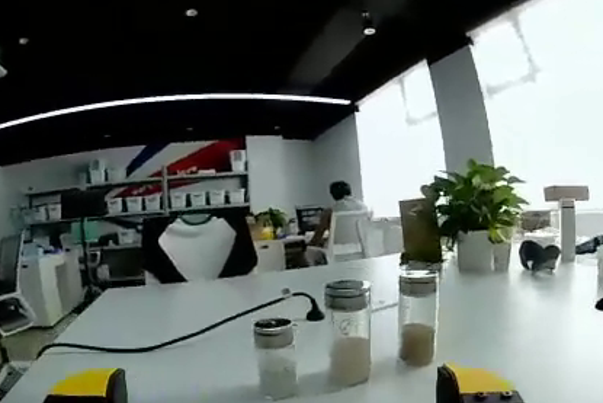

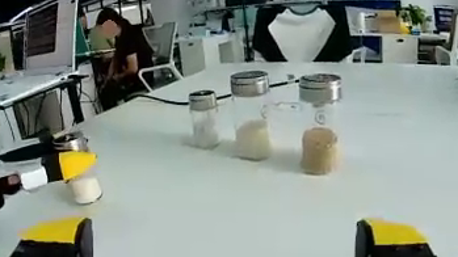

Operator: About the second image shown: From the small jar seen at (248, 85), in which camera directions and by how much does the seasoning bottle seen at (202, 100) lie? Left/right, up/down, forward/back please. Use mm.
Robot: left: 65, down: 20, forward: 60
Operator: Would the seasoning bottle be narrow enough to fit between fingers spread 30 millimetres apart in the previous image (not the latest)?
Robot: no
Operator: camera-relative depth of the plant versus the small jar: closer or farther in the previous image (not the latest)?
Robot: farther
